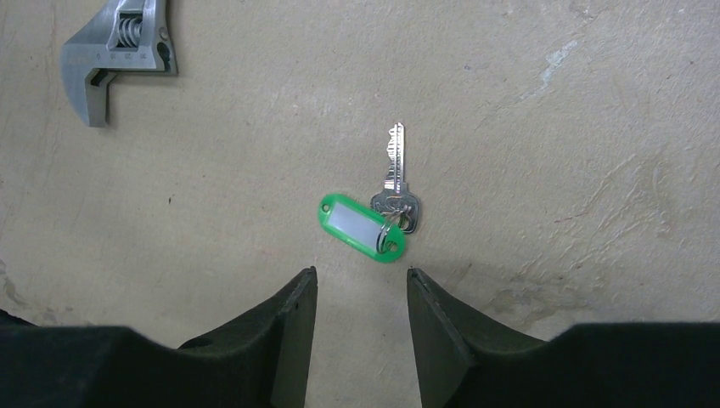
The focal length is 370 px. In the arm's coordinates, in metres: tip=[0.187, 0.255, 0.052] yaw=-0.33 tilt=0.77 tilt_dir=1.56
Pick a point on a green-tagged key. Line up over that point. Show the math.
Green-tagged key: pixel (356, 224)
Where the gripper would land: (384, 255)
Error right in the picture: about -0.013 m
Error up in the picture: about 0.014 m
Picture right, in the arm's axes = (cos(yaw), sin(yaw)) = (cos(-0.33), sin(-0.33)) = (0.946, -0.324)
Picture up, in the arm's axes = (-sin(yaw), cos(yaw)) = (0.324, 0.946)
Move = error right * picture right + error up * picture up = -0.013 * (0.946, -0.324) + 0.014 * (0.324, 0.946) = (-0.008, 0.017) m
Target = tip + move = (0.187, 0.255) + (-0.008, 0.017) = (0.179, 0.272) m
Length of the move = sqrt((-0.008)^2 + 0.017^2) = 0.019 m
Lined up to begin with (within 0.02 m)? 0.019 < 0.02, so yes
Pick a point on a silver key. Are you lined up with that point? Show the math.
Silver key: pixel (393, 199)
Where the gripper would land: (384, 255)
Error right in the picture: about 0.005 m
Error up in the picture: about 0.028 m
Picture right, in the arm's axes = (cos(yaw), sin(yaw)) = (cos(-0.33), sin(-0.33)) = (0.946, -0.324)
Picture up, in the arm's axes = (-sin(yaw), cos(yaw)) = (0.324, 0.946)
Move = error right * picture right + error up * picture up = 0.005 * (0.946, -0.324) + 0.028 * (0.324, 0.946) = (0.014, 0.025) m
Target = tip + move = (0.187, 0.255) + (0.014, 0.025) = (0.201, 0.280) m
Length of the move = sqrt(0.014^2 + 0.025^2) = 0.029 m
Lined up (within 0.02 m)? 0.029 >= 0.02, so no
